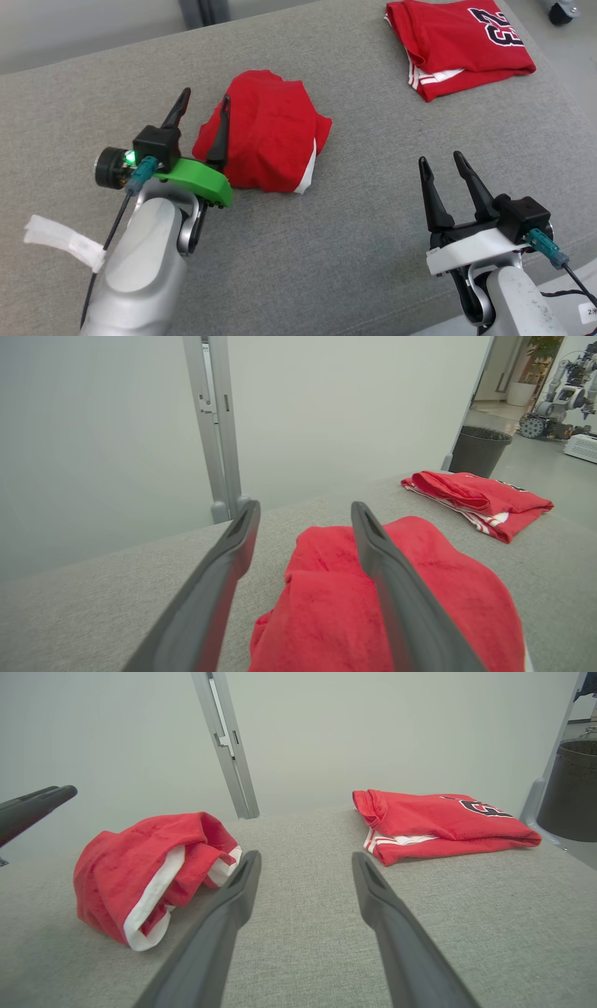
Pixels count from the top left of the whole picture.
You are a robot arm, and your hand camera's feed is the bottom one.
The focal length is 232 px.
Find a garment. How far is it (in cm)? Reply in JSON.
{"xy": [140, 868], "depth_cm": 19.9}
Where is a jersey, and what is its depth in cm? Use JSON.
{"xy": [433, 821], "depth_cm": 31.5}
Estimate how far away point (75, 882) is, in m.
0.220
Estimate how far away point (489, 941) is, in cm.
18.7
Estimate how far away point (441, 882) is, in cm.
24.6
